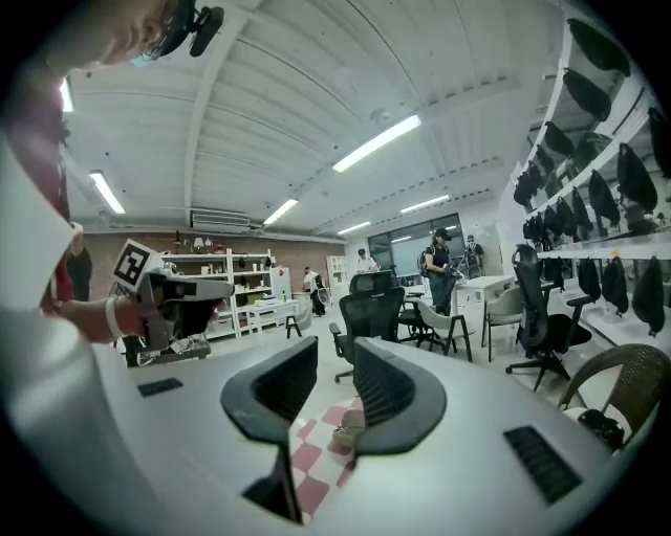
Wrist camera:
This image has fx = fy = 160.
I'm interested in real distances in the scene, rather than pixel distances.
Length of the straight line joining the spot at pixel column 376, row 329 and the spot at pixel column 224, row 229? 13.2 ft
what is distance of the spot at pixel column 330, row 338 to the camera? 8.8 ft
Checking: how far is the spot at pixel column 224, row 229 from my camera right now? 11.3 ft
